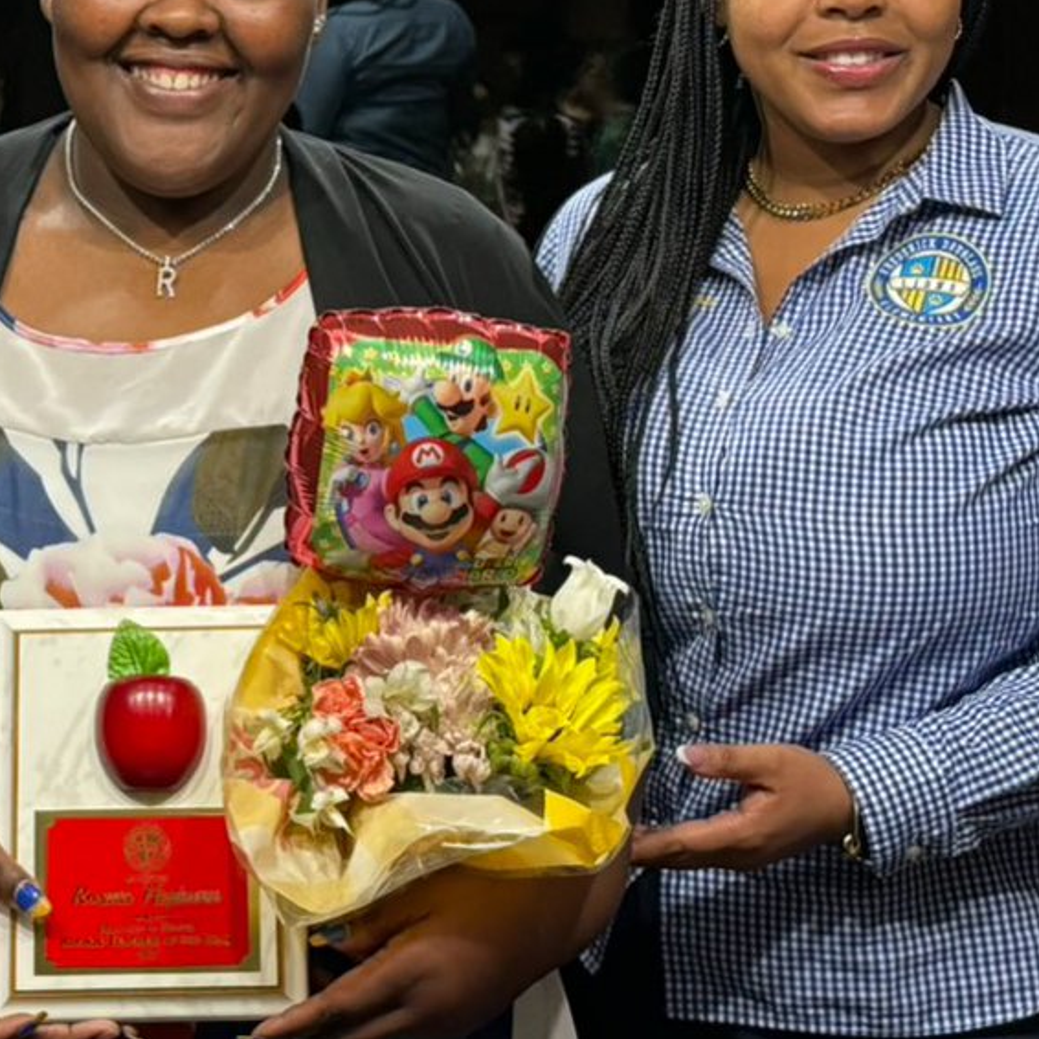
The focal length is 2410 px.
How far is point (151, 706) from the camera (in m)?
1.657
